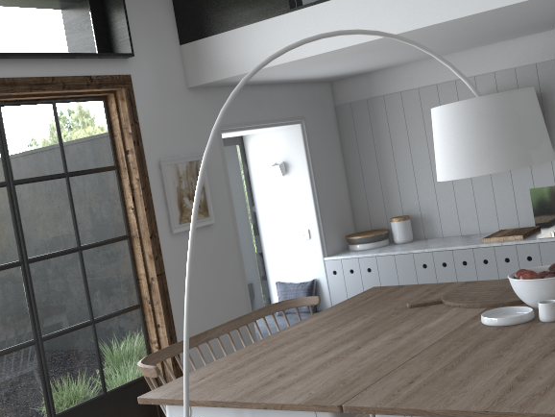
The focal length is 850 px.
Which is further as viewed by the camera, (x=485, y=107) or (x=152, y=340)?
(x=152, y=340)

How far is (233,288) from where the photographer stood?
5772 mm

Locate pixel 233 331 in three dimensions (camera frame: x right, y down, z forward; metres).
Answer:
(-0.29, 0.83, 5.72)

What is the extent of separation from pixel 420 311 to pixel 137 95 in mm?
2228

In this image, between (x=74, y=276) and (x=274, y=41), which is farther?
(x=274, y=41)

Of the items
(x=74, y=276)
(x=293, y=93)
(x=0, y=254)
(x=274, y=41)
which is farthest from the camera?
(x=293, y=93)

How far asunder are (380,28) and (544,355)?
2345 mm

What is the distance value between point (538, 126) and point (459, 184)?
3.46 metres

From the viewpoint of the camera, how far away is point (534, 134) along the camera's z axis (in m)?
3.21

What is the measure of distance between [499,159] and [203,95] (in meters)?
2.93

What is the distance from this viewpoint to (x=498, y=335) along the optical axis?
340 centimetres

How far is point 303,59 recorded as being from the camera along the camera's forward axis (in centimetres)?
512

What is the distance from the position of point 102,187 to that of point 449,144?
2.47 m

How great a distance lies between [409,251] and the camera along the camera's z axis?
20.8 ft

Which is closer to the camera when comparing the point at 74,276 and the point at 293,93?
the point at 74,276

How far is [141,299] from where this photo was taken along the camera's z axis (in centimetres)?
523

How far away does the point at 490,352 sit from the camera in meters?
3.18

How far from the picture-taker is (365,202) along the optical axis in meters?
7.14

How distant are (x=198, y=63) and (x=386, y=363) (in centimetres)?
288

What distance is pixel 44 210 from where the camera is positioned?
4674 mm

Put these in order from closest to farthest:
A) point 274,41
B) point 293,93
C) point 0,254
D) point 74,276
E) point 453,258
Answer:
point 0,254 < point 74,276 < point 274,41 < point 453,258 < point 293,93

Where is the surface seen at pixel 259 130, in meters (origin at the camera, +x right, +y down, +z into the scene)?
(-0.14, -0.60, 6.49)

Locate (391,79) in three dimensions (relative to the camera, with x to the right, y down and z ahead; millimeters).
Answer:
(906, -1038, 6859)
